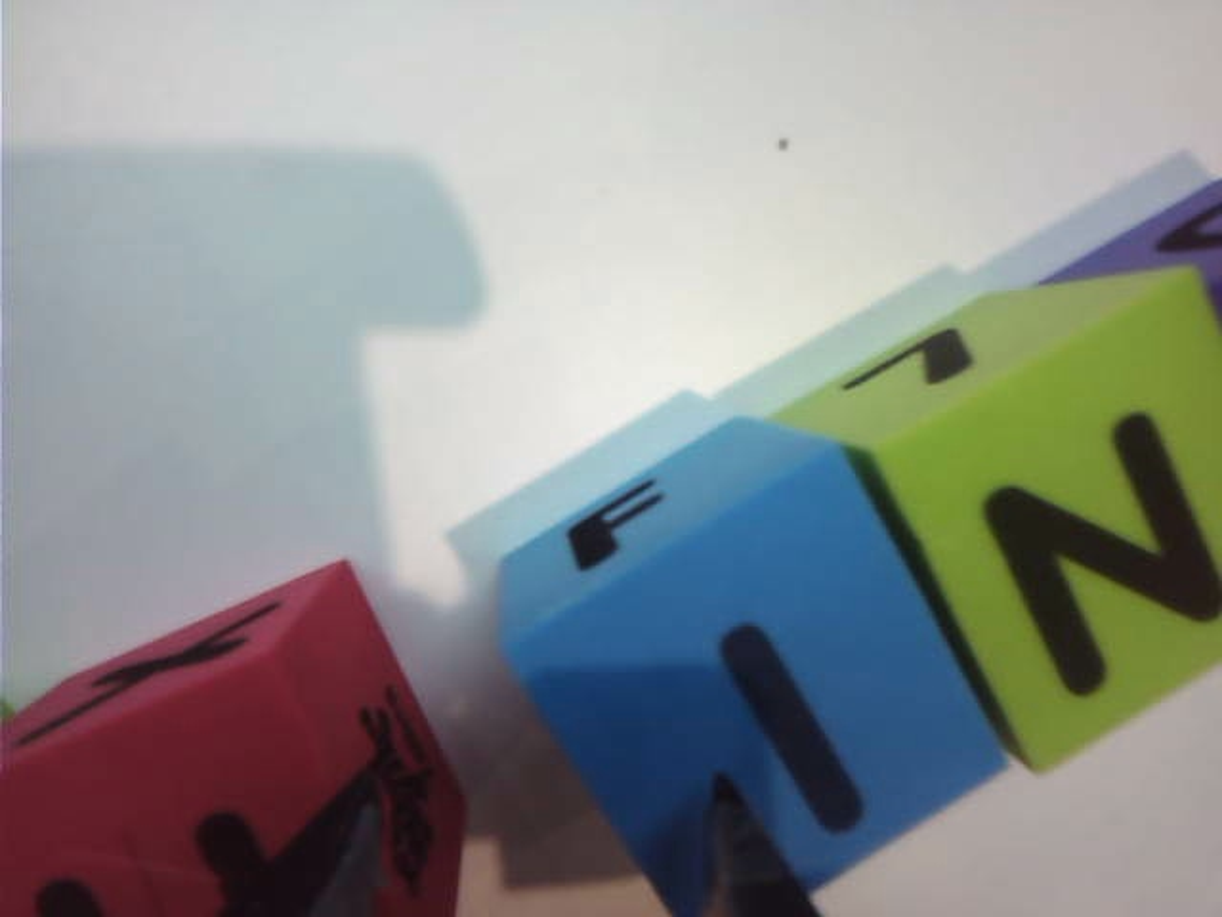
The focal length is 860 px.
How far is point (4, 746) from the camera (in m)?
0.115
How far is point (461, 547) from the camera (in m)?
0.151
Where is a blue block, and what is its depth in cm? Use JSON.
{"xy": [728, 619], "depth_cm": 10.6}
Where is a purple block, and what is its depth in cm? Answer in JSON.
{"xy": [1186, 234], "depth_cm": 13.9}
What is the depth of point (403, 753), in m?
0.133
